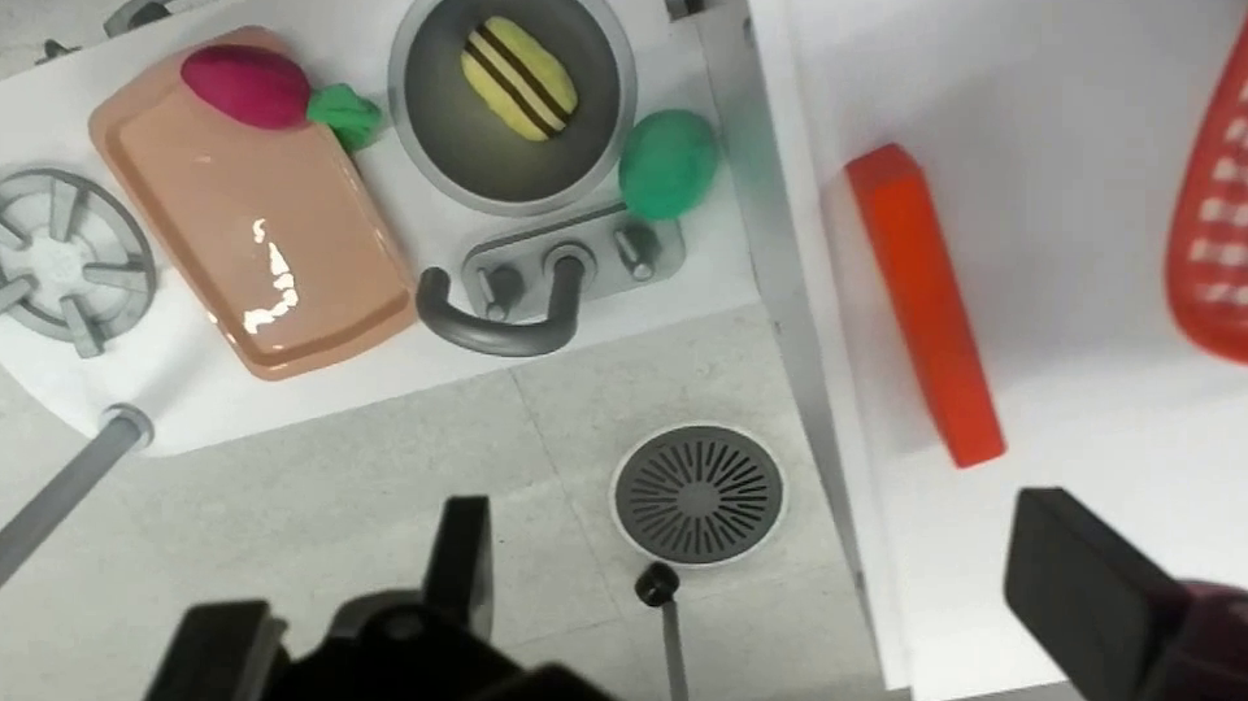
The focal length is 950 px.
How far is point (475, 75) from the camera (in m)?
0.636
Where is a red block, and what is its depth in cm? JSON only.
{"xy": [929, 304], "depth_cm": 25.6}
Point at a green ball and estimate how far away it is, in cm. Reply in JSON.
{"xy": [669, 165], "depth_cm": 58.9}
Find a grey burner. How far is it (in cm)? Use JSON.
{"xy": [62, 260], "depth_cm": 69.8}
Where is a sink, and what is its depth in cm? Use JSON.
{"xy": [440, 122], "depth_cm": 64.6}
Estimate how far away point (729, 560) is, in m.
1.324
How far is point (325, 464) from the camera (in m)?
1.361
